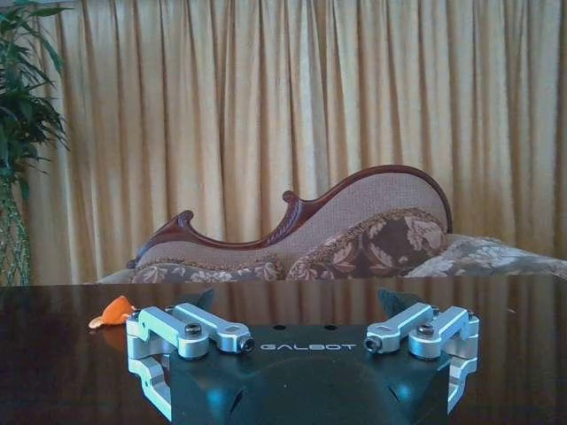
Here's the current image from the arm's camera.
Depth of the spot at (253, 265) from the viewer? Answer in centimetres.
About 165 cm.
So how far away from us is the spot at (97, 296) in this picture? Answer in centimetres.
About 59 cm.
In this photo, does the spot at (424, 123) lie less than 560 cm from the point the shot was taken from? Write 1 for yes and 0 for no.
1
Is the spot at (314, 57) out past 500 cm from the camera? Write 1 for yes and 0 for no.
0
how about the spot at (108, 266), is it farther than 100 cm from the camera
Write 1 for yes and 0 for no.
1
